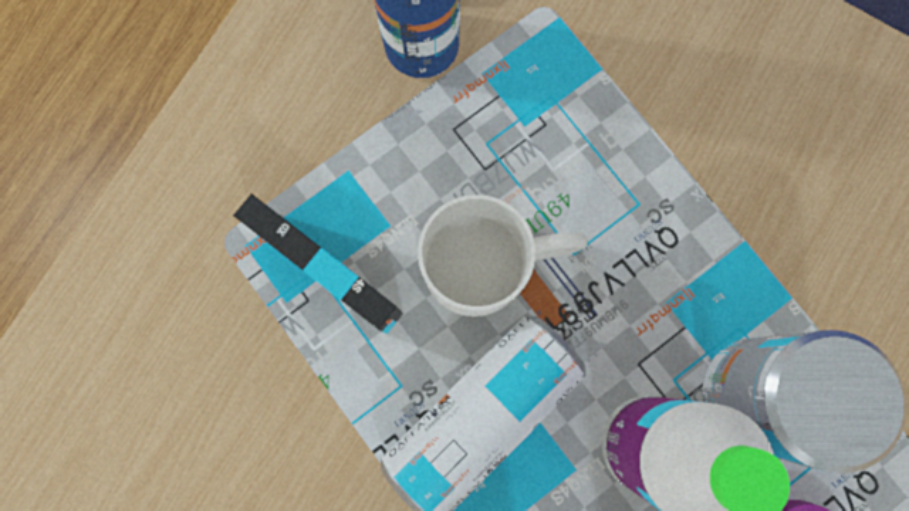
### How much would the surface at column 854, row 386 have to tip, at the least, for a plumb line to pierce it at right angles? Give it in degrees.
0°

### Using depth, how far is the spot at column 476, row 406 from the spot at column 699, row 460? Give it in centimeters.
14.2 centimetres

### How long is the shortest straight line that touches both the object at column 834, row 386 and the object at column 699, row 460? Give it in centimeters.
1.0 centimetres

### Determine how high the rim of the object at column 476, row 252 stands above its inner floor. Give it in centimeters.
5.2 centimetres

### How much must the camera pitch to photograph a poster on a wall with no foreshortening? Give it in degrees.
81°

